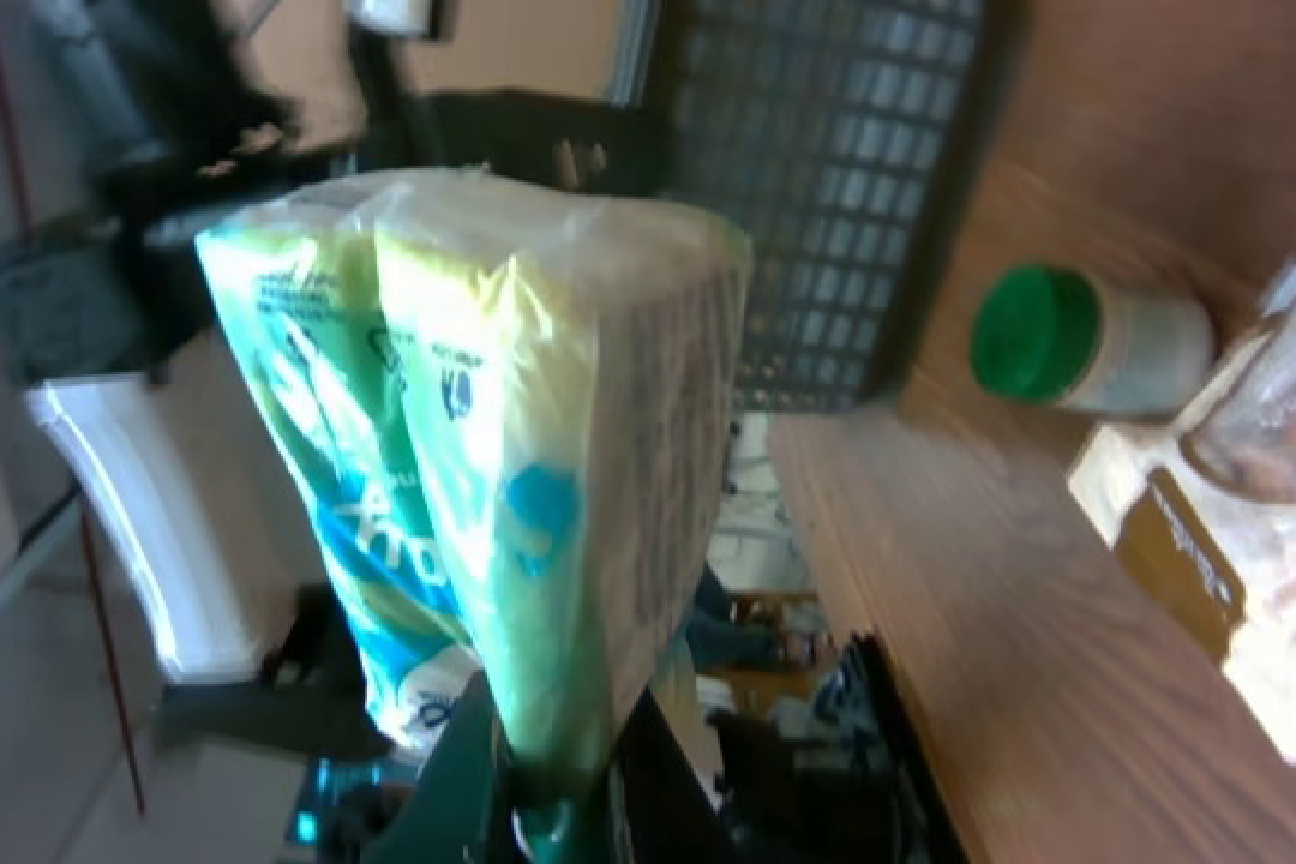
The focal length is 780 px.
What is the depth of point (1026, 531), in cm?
45.9
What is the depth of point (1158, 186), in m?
0.401
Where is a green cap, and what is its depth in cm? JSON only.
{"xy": [1035, 337], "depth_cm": 35.4}
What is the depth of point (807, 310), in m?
0.610
